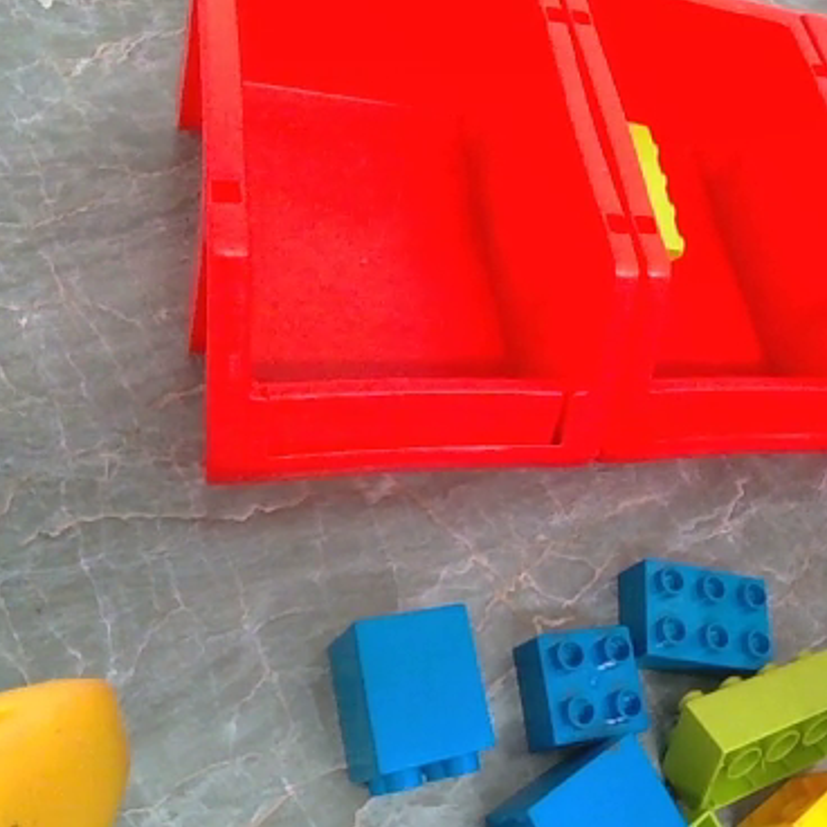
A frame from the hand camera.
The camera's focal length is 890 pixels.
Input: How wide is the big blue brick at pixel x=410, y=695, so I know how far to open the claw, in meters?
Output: ~0.039 m.
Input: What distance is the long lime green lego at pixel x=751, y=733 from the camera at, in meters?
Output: ~0.258 m.
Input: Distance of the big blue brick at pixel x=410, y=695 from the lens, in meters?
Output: ~0.228 m.
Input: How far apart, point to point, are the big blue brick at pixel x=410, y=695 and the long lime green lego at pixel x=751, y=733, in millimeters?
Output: ~102 mm.
